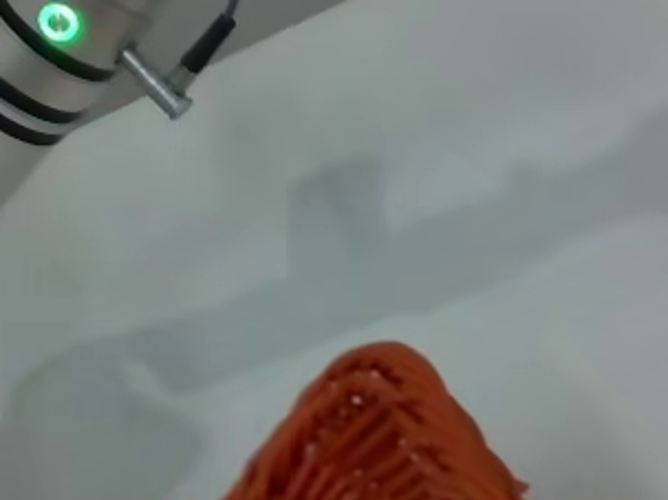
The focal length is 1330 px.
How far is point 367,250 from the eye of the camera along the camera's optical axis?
2.168ft

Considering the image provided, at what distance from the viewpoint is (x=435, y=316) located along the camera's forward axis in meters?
0.600

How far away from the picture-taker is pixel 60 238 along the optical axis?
78.7 centimetres

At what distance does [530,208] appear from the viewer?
632 mm

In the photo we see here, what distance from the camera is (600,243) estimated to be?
1.941 ft

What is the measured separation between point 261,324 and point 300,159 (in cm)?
13.6

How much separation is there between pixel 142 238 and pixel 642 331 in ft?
1.042

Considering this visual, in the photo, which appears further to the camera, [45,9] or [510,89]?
[510,89]

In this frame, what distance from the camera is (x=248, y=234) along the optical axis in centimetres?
71.5

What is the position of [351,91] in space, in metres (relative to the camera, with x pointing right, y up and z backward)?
(0.010, 0.093, -0.787)

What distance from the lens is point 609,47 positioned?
70.8cm

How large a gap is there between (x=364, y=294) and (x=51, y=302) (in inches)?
7.93

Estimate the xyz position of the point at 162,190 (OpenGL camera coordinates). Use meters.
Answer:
(-0.101, 0.035, -0.786)

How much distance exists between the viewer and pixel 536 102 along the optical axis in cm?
69.8

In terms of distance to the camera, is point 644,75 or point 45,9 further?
point 644,75

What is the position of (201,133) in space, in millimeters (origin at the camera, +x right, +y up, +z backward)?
(-81, 72, -821)

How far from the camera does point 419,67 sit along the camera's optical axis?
775 mm

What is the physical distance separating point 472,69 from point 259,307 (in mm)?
194

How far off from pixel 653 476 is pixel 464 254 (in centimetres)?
17.1

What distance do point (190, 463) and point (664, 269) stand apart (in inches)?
8.74

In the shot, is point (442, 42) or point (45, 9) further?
point (442, 42)
